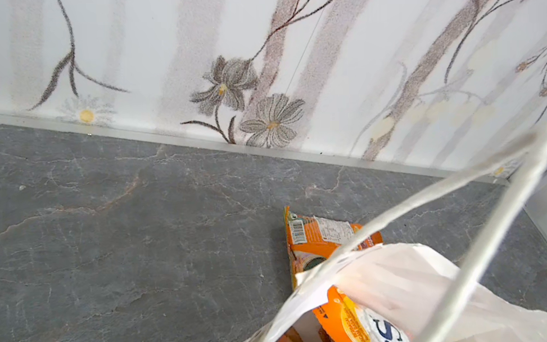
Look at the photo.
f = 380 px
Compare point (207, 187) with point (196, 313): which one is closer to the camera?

Point (196, 313).

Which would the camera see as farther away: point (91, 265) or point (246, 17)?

Point (246, 17).

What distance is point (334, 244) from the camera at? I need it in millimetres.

500mm.

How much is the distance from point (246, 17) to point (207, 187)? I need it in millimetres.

213mm.

